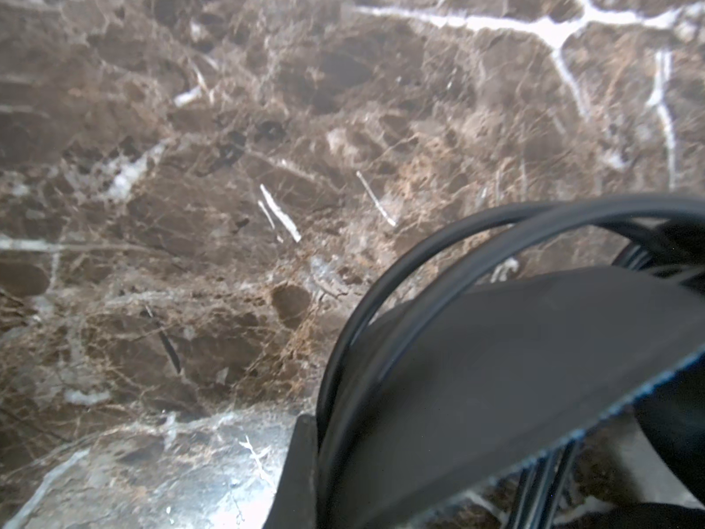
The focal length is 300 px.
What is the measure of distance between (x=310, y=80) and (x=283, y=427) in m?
0.136

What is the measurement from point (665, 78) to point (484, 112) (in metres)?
0.111

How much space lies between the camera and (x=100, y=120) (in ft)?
0.339

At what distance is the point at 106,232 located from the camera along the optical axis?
10.3cm

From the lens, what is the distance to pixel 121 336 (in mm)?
103

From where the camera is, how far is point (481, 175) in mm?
145

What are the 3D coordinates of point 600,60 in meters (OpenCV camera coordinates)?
(0.125, -0.098, 0.165)

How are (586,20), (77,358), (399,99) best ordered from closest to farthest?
(77,358) → (399,99) → (586,20)

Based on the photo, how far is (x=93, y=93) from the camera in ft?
0.338

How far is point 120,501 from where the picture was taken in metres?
0.102

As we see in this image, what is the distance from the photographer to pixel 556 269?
0.154m

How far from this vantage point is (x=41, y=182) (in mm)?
98

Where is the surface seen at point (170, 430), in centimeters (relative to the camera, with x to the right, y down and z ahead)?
(-7.0, 6.0, 10.7)

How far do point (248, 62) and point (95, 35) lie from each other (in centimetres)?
5.7

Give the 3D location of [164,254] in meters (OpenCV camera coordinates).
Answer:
(-0.074, -0.004, 0.108)

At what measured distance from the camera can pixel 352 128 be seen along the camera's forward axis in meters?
0.129

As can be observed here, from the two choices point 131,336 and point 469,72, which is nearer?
point 131,336

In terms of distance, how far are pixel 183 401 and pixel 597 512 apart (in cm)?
20.0

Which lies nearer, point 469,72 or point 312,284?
point 312,284

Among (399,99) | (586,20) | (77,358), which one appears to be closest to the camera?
(77,358)

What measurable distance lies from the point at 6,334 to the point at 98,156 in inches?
2.70

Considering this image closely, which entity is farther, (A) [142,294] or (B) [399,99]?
(B) [399,99]

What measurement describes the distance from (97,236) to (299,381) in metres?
0.094
